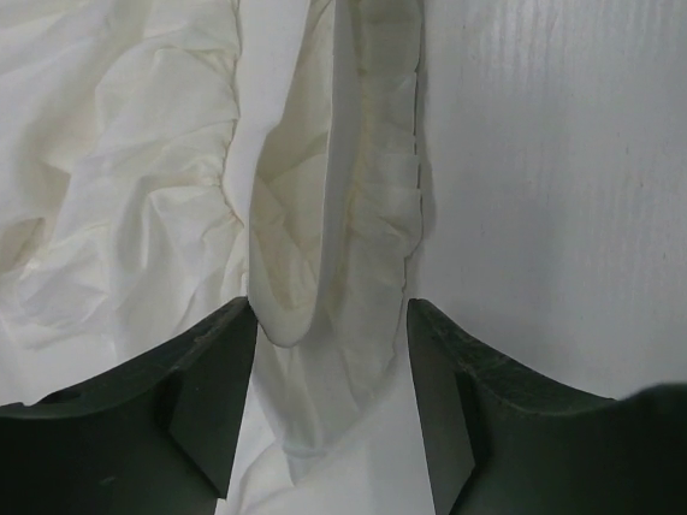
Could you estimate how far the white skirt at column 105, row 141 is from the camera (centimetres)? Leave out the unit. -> 18.0
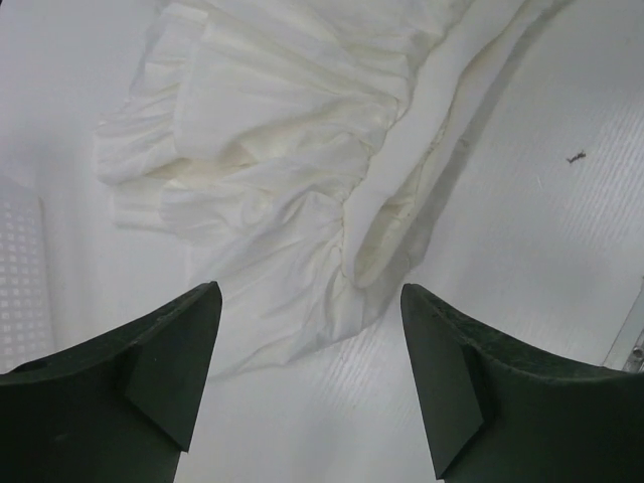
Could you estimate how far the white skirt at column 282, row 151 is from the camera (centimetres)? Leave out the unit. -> 32.9
